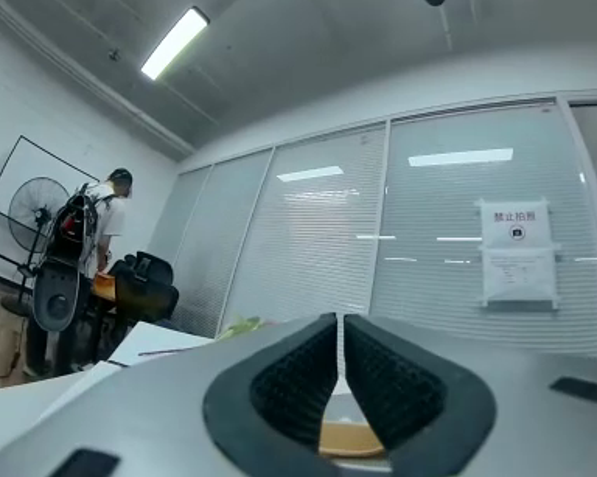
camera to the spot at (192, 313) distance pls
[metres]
The camera sees the spot at (192, 313) at a depth of 2.324 m.

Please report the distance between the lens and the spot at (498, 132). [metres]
Looking through the camera, the spot at (498, 132) is about 0.975 m away.

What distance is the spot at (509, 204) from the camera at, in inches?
The depth of the spot at (509, 204) is 34.9 in.

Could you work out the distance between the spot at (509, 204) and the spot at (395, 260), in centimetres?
The distance separating the spot at (509, 204) and the spot at (395, 260) is roughly 67.6 cm.

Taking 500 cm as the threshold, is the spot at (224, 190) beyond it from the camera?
no

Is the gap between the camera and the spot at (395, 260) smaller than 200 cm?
yes

